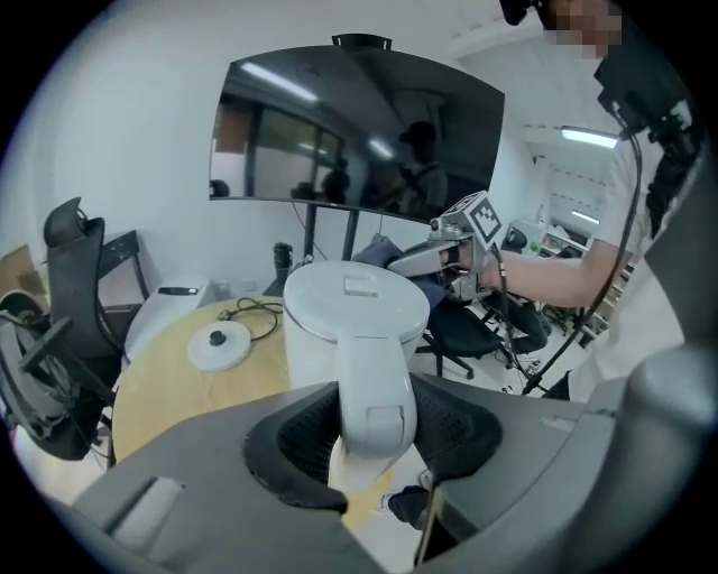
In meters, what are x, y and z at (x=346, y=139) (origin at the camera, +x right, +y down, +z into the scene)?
(-0.061, -0.553, 0.505)

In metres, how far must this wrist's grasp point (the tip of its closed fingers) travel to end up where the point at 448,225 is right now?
0.228

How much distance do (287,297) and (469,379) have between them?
162.5 cm

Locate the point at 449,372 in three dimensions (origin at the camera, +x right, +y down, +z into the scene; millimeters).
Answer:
(718, 701, 1234)

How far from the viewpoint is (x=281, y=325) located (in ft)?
1.324

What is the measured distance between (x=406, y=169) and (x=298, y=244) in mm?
814

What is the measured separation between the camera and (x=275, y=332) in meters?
0.379

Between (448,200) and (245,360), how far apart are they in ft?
2.746

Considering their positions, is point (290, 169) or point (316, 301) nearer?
point (316, 301)

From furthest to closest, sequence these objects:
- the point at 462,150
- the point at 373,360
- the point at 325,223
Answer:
the point at 325,223
the point at 462,150
the point at 373,360

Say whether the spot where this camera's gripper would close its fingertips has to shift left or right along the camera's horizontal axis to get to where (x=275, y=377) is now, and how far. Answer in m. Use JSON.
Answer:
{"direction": "left", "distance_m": 0.173}

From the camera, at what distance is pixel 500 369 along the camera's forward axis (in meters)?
1.295

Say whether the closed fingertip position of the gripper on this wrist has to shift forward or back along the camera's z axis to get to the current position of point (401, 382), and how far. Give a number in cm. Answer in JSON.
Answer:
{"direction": "back", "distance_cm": 2.3}

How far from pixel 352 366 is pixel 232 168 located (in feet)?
2.949

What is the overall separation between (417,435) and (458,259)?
0.213 meters

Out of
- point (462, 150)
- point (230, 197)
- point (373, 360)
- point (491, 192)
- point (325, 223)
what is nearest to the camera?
point (373, 360)

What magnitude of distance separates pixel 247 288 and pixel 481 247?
1.313 m

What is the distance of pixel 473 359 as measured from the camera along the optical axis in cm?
137.9

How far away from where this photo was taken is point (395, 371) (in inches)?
3.63

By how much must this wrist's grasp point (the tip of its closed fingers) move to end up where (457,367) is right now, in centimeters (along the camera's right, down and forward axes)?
(80.9, 62.9, 117.1)

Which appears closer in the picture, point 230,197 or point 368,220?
point 230,197

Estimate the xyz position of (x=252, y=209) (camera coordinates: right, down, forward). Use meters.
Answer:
(-0.652, -0.474, 0.850)

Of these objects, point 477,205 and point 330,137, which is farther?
point 330,137

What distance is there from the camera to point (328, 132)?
490 mm

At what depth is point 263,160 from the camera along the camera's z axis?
0.529 meters

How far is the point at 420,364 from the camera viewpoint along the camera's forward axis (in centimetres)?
128.3

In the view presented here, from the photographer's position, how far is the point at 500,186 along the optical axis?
1.637m
